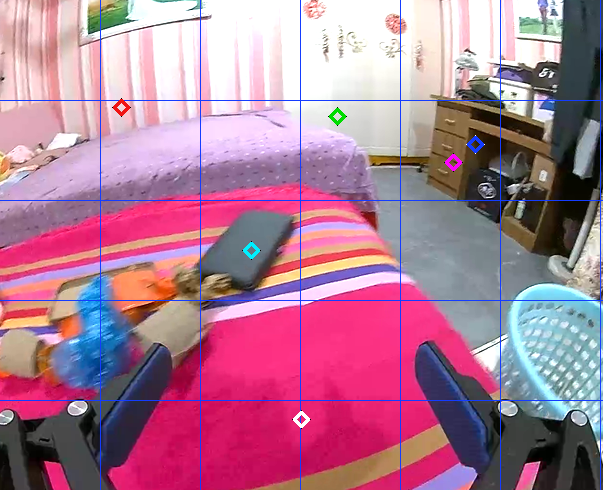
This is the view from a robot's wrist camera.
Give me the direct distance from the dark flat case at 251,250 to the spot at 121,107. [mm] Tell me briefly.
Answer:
The distance is about 2903 millimeters.
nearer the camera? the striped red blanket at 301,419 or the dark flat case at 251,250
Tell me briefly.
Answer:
The striped red blanket is closest.
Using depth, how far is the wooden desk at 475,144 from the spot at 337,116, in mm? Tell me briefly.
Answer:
Close to 1152 millimeters.
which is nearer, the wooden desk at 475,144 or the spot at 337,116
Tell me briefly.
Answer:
the wooden desk at 475,144
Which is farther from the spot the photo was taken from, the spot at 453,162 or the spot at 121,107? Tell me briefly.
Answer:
the spot at 121,107
